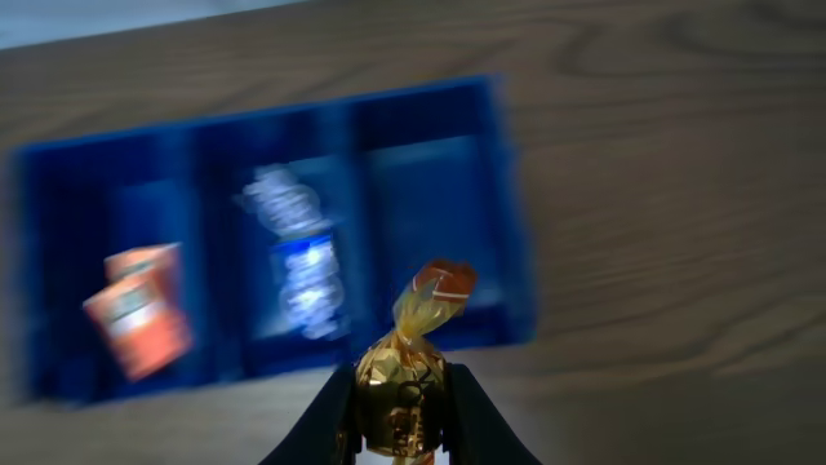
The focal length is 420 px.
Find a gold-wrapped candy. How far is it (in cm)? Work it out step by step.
Position in the image: (400, 372)
Edges: (368, 351), (444, 367)
Size in the image = sqrt((444 - 368)^2 + (367 - 351)^2) = 78 px
Physical size: about 1.6 cm
Distance = focal length * physical size / size in the image = 420 * 1.6 / 78 = 8.6 cm
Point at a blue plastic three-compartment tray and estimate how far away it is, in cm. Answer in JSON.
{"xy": [400, 154], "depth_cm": 33.2}
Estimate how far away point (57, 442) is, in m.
0.310
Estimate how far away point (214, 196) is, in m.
0.290
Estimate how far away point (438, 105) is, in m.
0.274
